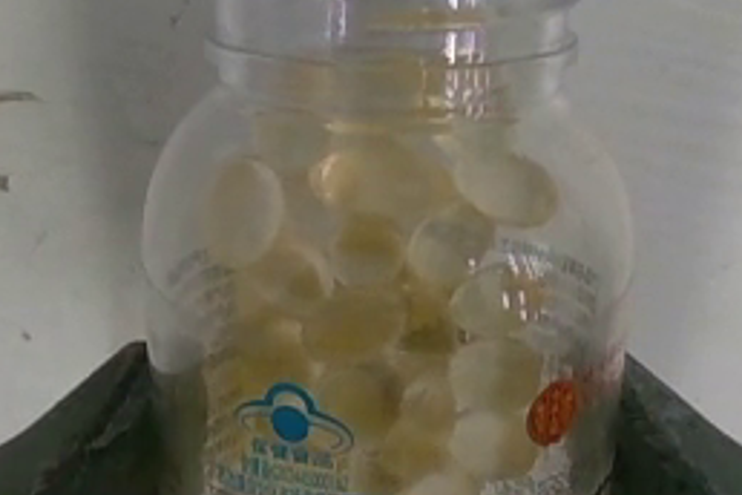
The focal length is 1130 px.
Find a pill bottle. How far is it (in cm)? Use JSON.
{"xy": [392, 228], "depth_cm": 9.7}
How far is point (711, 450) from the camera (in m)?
0.101
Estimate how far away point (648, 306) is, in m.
0.197
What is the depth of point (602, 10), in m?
0.164
